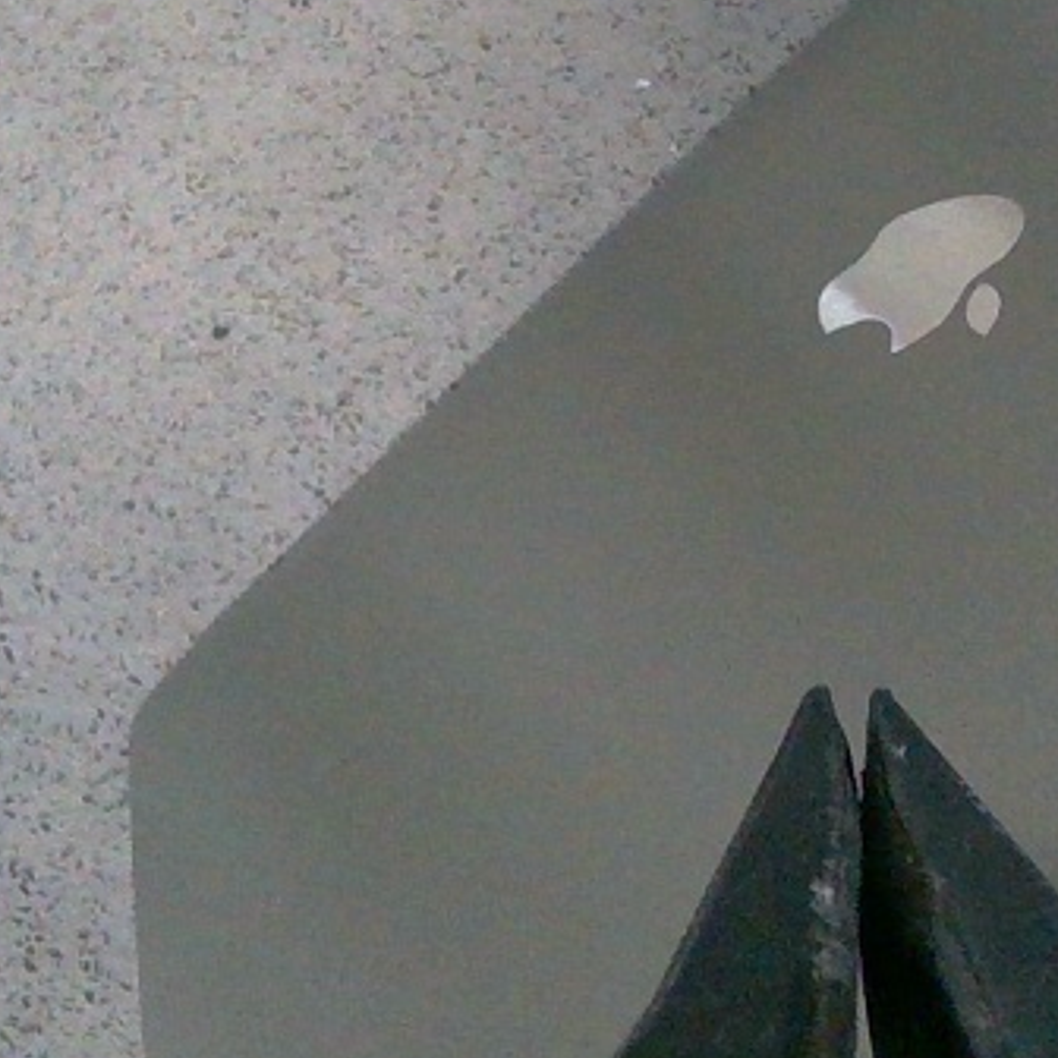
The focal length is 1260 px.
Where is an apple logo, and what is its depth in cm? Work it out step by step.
Position in the image: (921, 272)
Edge pixels: (820, 298), (1004, 257)
Apparent size = sqrt((1004 - 820)^2 + (298 - 257)^2) = 189 px
True size ≈ 3.7 cm
Depth = focal length * true size / apparent size = 1260 * 3.7 / 189 = 24.7 cm
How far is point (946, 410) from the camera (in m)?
0.23
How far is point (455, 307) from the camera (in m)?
0.28
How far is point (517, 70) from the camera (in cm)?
30.0
